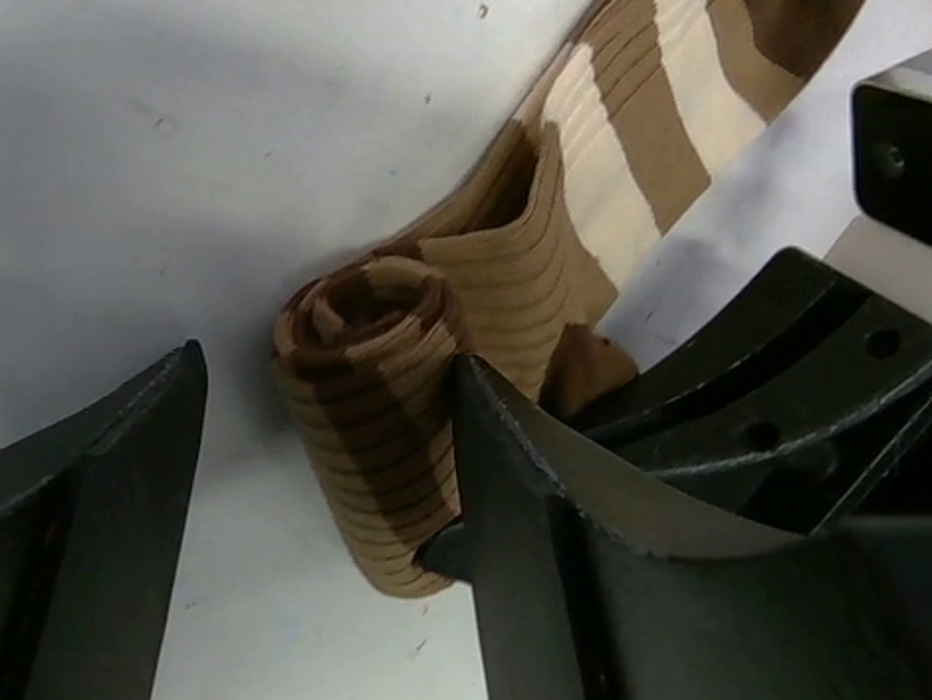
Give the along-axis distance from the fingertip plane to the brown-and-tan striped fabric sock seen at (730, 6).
Approximately 10.5 centimetres.
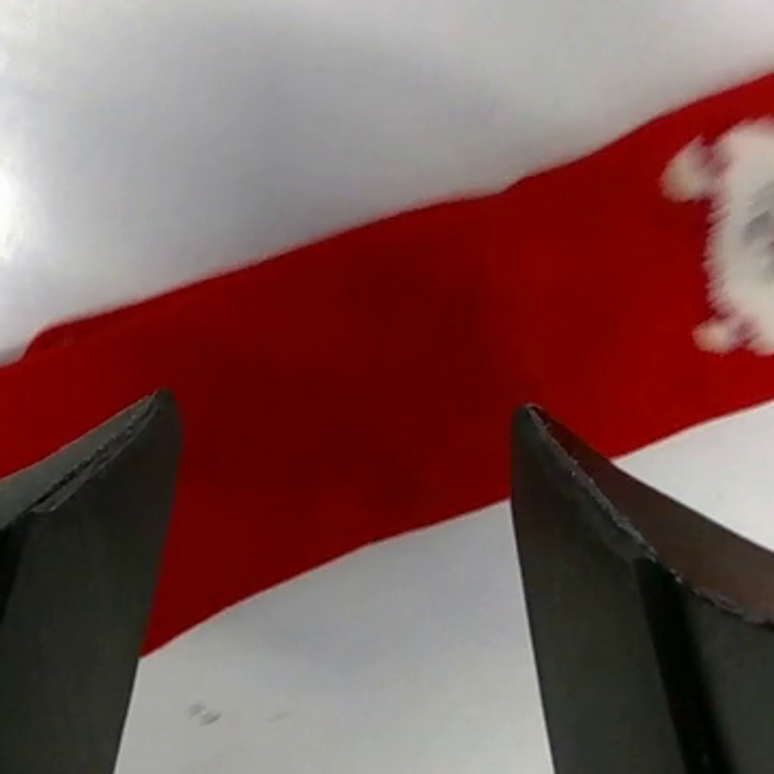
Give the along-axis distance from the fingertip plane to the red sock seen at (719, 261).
Approximately 7.2 centimetres.
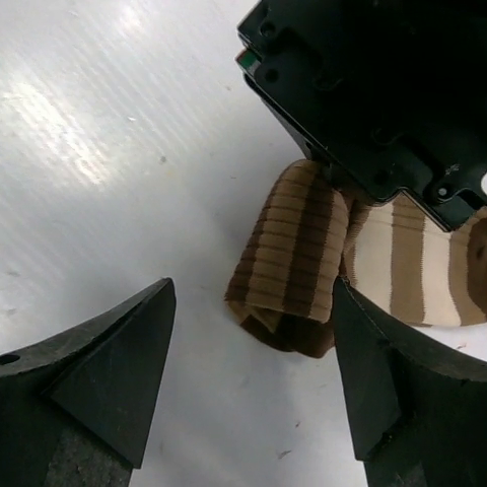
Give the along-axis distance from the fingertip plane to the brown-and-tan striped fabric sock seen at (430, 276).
Approximately 5.0 centimetres.
